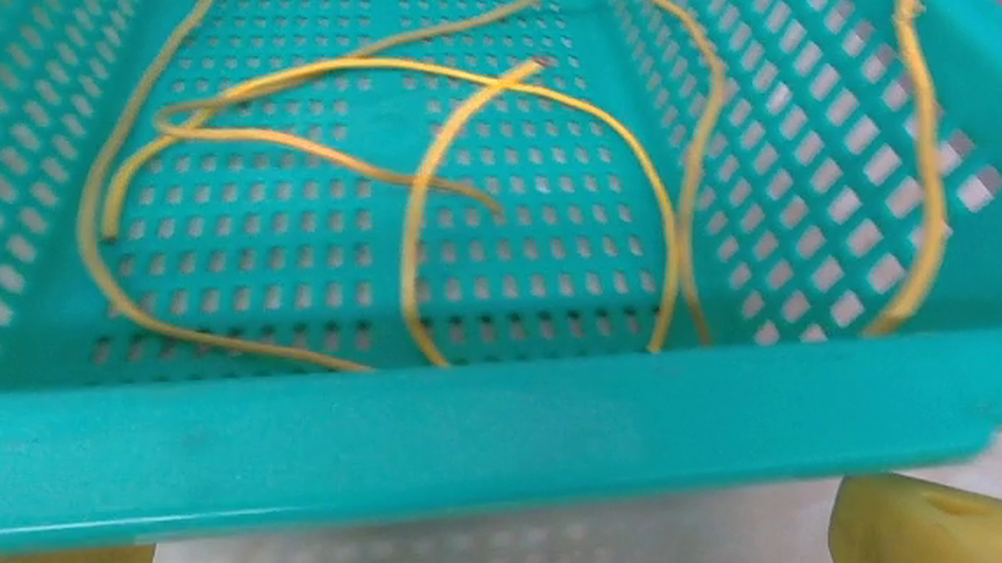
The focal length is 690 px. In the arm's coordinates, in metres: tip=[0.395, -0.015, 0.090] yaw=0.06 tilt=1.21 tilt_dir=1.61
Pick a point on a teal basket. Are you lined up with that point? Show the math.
Teal basket: at (81, 428)
Spot straight below the gripper: (495, 508)
Offset right in the picture ≈ -0.044 m
Offset up in the picture ≈ -0.003 m
Picture right, in the arm's axes = (cos(yaw), sin(yaw)) = (cos(0.06), sin(0.06)) = (0.998, 0.060)
Picture up, in the arm's axes = (-sin(yaw), cos(yaw)) = (-0.060, 0.998)
Move = offset right × picture right + offset up × picture up = -0.044 × (0.998, 0.060) + (-0.003) × (-0.060, 0.998) = (-0.044, -0.006) m
Target = tip + move = (0.395, -0.015) + (-0.044, -0.006) = (0.351, -0.021) m
Length of the move = √((-0.044)² + (-0.006)²) = 0.044 m
Lined up (within 0.02 m)? 0.044 ≥ 0.02, so no
